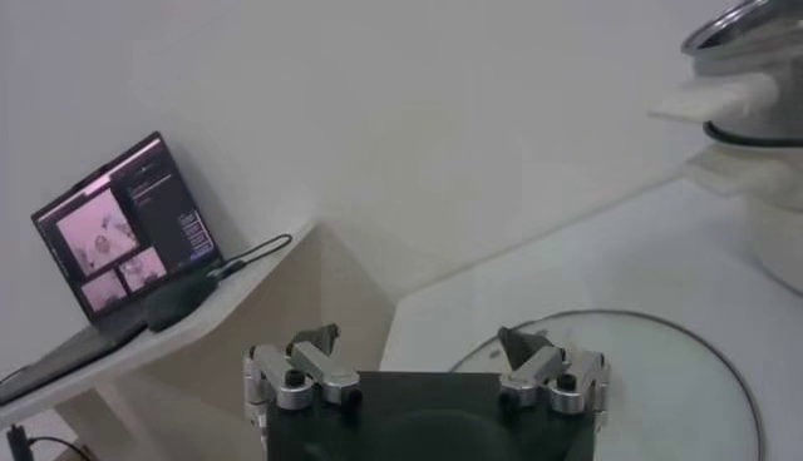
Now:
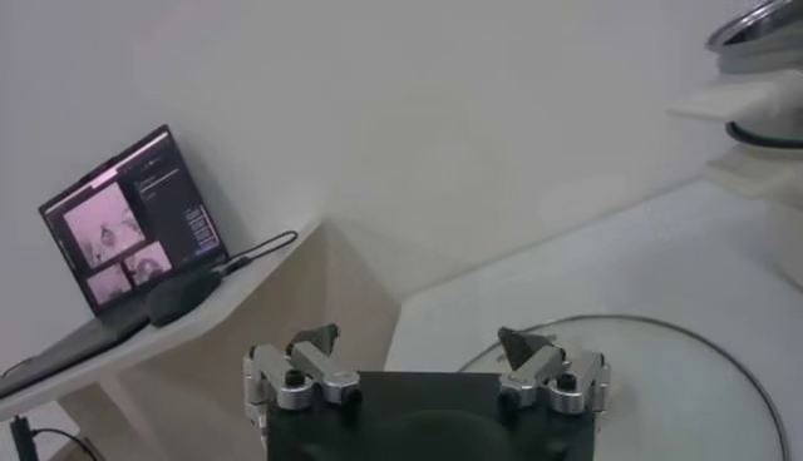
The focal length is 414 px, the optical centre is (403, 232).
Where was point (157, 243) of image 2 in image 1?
[151, 249]
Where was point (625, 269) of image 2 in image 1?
[613, 265]
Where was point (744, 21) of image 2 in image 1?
[718, 24]
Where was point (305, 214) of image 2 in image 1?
[299, 217]
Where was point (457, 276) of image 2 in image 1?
[450, 275]
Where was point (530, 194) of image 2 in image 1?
[520, 193]
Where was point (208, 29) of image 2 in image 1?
[199, 35]
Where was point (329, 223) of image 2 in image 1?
[323, 225]
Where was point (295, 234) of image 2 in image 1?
[289, 237]
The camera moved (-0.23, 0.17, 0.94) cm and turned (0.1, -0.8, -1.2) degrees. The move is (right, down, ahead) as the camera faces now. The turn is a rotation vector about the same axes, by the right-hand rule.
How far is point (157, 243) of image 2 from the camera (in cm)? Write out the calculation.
Same point in image 1: (151, 249)
Lens distortion: small
Without the rotation = (151, 249) rotated by (-0.1, 0.8, 1.2) degrees = (159, 244)
Parallax in x = 159 - 157 = 2 px, too small to triangulate
Depth by eye ~ 74.3 cm
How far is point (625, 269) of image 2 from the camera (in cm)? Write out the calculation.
Same point in image 1: (613, 265)
Lens distortion: small
Without the rotation = (613, 265) rotated by (-0.1, 0.8, 1.2) degrees = (620, 270)
Parallax in x = 620 - 625 = -5 px, too small to triangulate
Depth by eye ~ 49.4 cm
